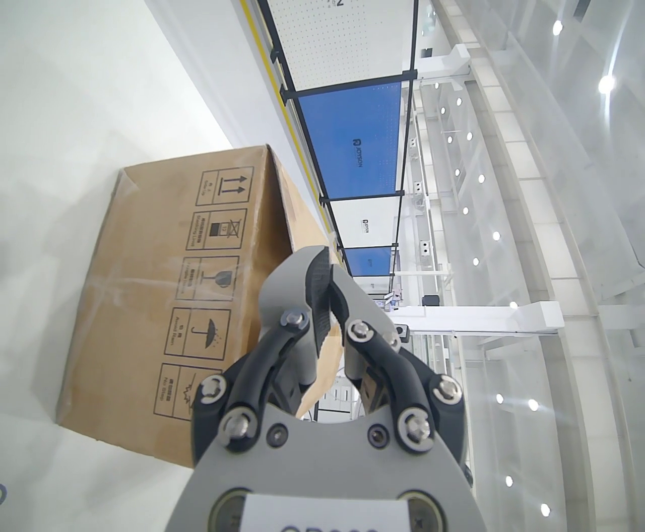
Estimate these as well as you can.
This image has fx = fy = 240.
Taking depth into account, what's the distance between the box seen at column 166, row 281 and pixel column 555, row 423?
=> 609.1 centimeters
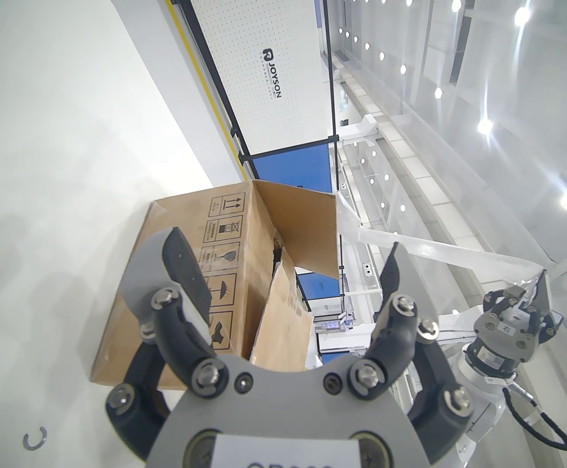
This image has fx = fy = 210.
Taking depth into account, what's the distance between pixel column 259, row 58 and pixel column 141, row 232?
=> 216.7 centimeters
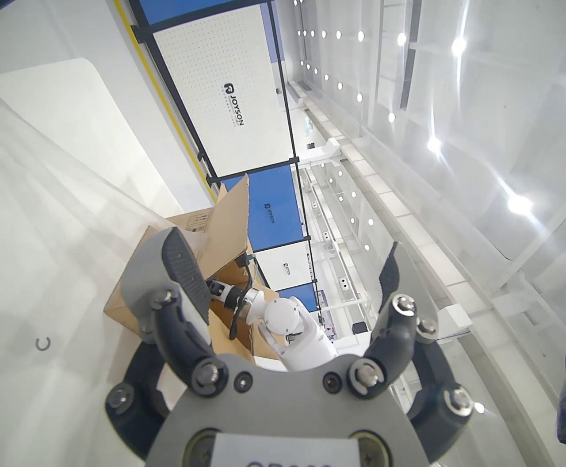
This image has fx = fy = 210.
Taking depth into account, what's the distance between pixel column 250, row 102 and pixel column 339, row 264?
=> 623.7 centimeters
